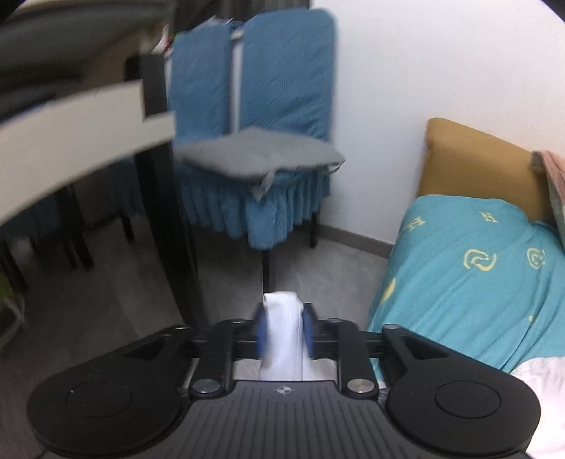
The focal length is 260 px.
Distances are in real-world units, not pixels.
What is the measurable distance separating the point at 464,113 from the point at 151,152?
890 millimetres

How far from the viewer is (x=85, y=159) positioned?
0.247 m

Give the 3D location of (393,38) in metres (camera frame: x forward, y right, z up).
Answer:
(0.613, 0.358, 0.689)

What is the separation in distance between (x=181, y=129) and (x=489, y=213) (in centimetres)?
120.5

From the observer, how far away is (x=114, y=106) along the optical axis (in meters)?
0.256

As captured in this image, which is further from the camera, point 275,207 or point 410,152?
point 410,152

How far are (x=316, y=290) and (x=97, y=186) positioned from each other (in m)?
1.265

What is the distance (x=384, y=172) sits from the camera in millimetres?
887

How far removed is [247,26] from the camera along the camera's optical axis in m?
0.742

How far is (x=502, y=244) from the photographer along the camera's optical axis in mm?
374

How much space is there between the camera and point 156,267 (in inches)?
37.74

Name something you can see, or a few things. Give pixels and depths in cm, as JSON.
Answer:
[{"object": "dark table leg", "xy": [168, 219], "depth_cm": 44.4}, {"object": "blue-covered chair", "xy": [284, 88], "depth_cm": 83.5}]

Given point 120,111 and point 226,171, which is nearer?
point 120,111

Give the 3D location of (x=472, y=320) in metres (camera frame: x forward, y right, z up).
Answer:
(0.247, 0.224, -0.090)

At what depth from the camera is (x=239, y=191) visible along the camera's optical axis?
0.642 metres

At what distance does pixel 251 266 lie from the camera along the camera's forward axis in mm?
975

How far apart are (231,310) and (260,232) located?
0.294 metres

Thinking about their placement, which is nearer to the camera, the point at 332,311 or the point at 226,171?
the point at 226,171
